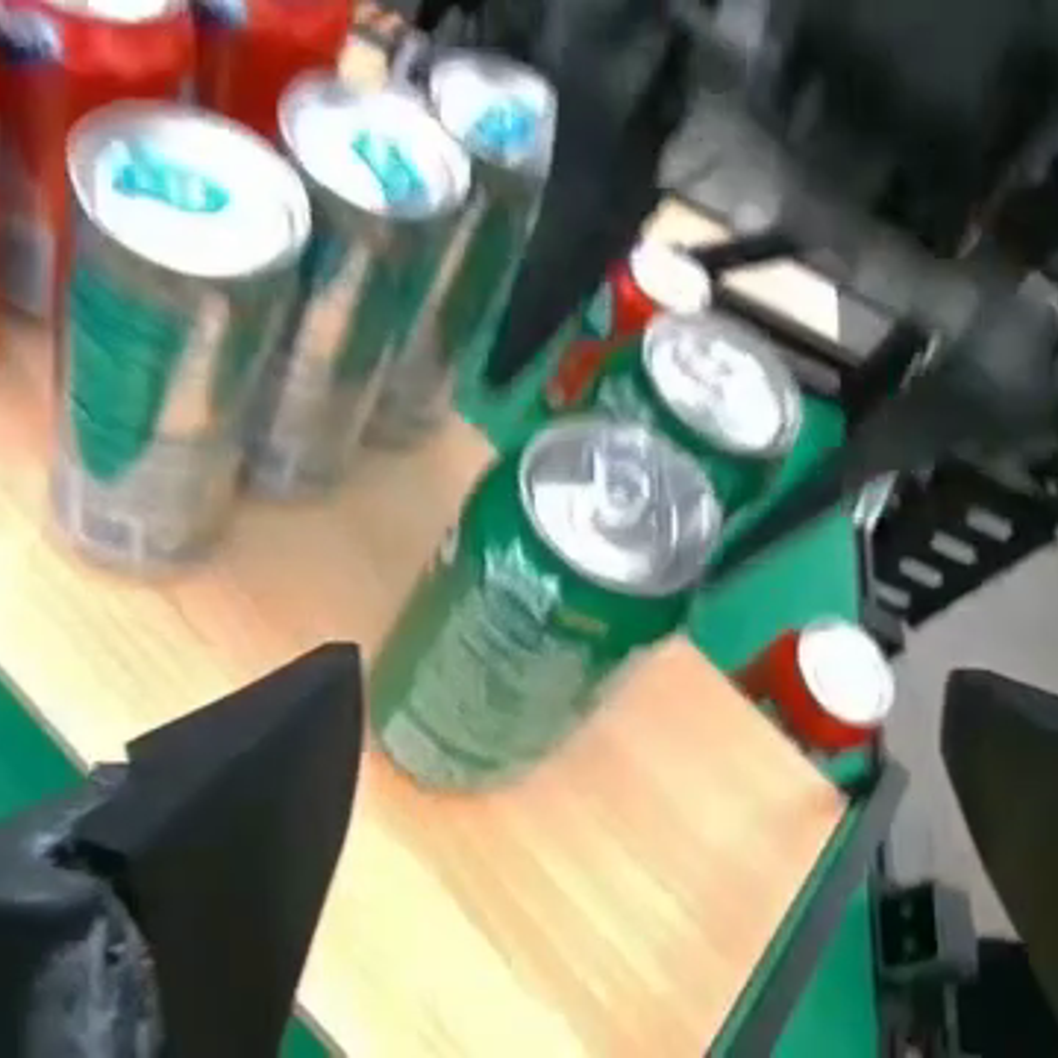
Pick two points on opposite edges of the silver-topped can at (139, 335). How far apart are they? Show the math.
Real size ≈ 5.1 cm
Opposite edges: (56, 330), (276, 344)
Apparent size = sqrt((276 - 56)^2 + (344 - 330)^2) = 220 px
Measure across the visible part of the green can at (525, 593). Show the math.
Real size ≈ 5.4 cm
Opposite edges: (459, 526), (610, 678)
Apparent size = sqrt((610 - 459)^2 + (678 - 526)^2) = 214 px
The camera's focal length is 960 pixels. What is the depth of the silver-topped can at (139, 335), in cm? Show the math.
Distance = focal length * real size / apparent size = 960 * 5.1 / 220 = 22.3 cm
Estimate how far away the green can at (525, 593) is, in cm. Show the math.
Distance = focal length * real size / apparent size = 960 * 5.4 / 214 = 24.2 cm
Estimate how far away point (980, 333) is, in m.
0.192
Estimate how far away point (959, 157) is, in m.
0.180
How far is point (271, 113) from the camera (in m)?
0.323
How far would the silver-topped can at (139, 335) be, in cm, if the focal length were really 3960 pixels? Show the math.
Distance = focal length * real size / apparent size = 3960 * 5.1 / 220 = 91.8 cm
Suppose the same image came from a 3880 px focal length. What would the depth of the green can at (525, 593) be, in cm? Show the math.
Distance = focal length * real size / apparent size = 3880 * 5.4 / 214 = 97.9 cm
